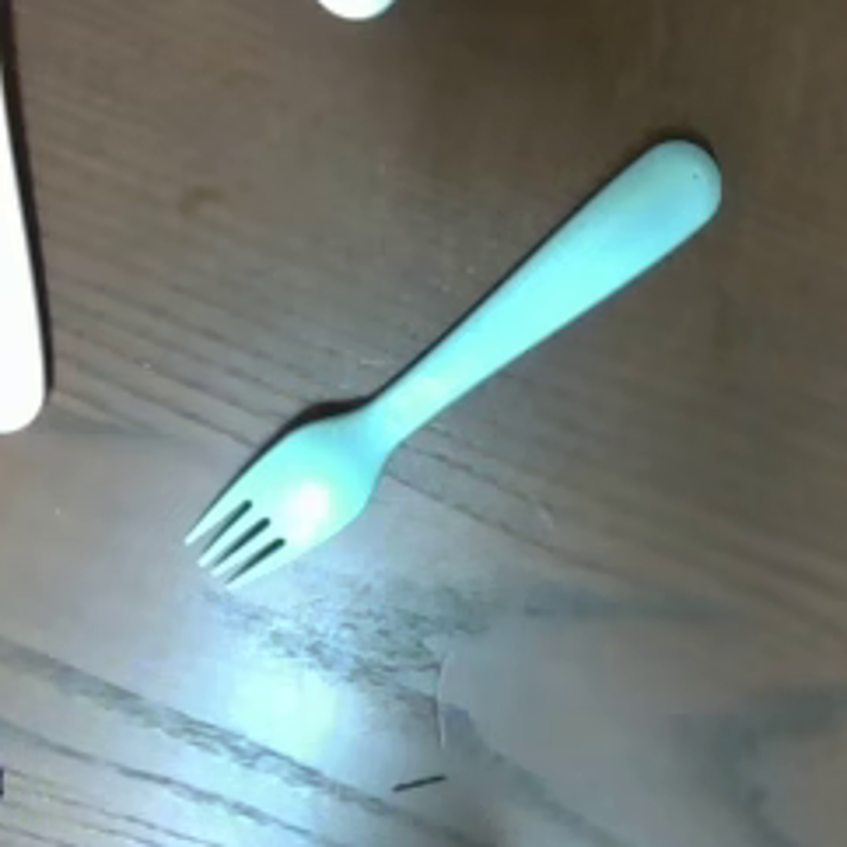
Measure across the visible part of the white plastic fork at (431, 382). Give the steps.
Actual size ≈ 16.0 cm
Opposite edges: (209, 569), (705, 153)
Apparent size = sqrt((705 - 209)^2 + (569 - 153)^2) = 647 px
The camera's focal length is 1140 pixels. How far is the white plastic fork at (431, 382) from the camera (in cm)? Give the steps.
Distance = focal length * actual size / apparent size = 1140 * 16.0 / 647 = 28.2 cm
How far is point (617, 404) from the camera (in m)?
0.28
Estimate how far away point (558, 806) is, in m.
0.30
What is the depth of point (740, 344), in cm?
28.4
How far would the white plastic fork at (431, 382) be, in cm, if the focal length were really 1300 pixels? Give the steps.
Distance = focal length * actual size / apparent size = 1300 * 16.0 / 647 = 32.1 cm
